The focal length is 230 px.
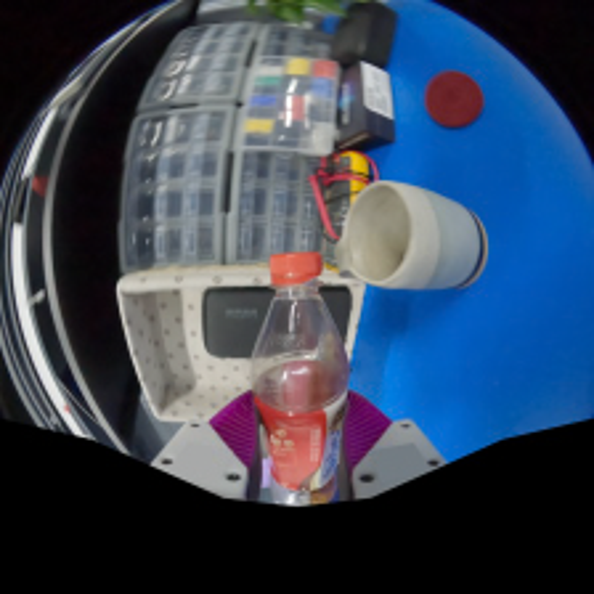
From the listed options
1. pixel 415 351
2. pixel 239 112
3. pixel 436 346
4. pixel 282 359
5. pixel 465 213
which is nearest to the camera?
pixel 282 359

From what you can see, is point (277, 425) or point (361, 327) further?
point (361, 327)

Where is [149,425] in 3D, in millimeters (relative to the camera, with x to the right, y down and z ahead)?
(-526, 460, 588)

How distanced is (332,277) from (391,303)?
8.7cm

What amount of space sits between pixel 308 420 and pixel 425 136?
29.3 centimetres

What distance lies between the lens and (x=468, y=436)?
0.145 m

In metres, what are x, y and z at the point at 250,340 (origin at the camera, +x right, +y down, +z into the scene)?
(-0.065, 0.061, 0.304)

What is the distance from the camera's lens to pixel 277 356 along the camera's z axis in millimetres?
101

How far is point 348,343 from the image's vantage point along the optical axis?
14.73 inches

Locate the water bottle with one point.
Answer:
(298, 359)

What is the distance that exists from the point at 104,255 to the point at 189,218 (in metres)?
0.211

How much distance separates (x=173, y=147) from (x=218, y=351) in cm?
31.5

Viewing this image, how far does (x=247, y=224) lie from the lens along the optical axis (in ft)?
1.110

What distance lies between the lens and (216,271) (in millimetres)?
286

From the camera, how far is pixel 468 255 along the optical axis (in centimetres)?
13.6

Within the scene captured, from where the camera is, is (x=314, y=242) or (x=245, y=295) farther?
(x=314, y=242)

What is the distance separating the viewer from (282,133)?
26.1 cm

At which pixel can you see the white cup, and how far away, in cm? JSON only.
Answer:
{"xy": [417, 234], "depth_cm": 11.7}

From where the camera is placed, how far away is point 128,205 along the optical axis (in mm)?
263
